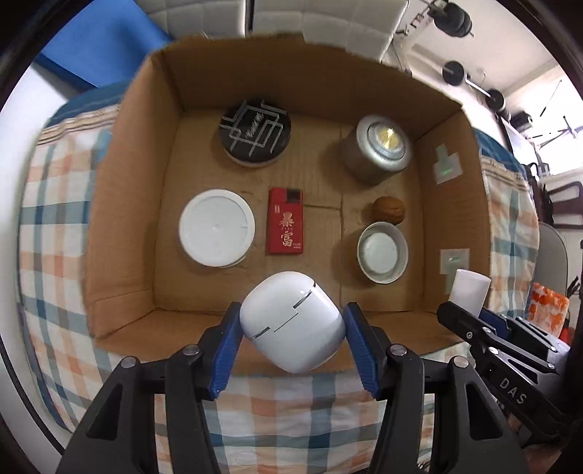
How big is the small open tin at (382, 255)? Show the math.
Actual size ≈ 6.5 cm
Opposite edges: (382, 221), (382, 284)
Apparent size = 284 - 221 = 63 px
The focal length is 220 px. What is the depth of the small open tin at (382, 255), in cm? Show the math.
Distance = focal length * actual size / apparent size = 220 * 6.5 / 63 = 22.7 cm
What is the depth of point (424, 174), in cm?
25.8
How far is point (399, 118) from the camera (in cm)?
22.6
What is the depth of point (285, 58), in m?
0.154
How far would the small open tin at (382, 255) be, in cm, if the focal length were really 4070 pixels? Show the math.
Distance = focal length * actual size / apparent size = 4070 * 6.5 / 63 = 419.9 cm
